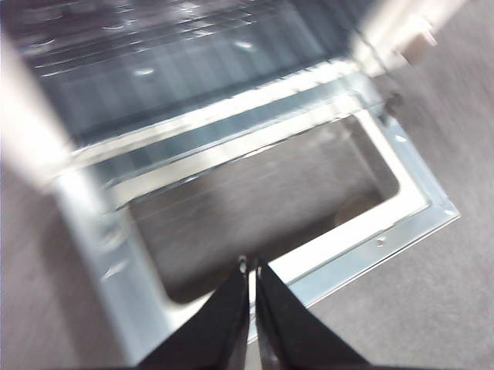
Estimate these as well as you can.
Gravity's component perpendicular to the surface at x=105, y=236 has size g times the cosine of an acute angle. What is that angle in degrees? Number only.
10
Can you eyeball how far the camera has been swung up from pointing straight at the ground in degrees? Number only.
23
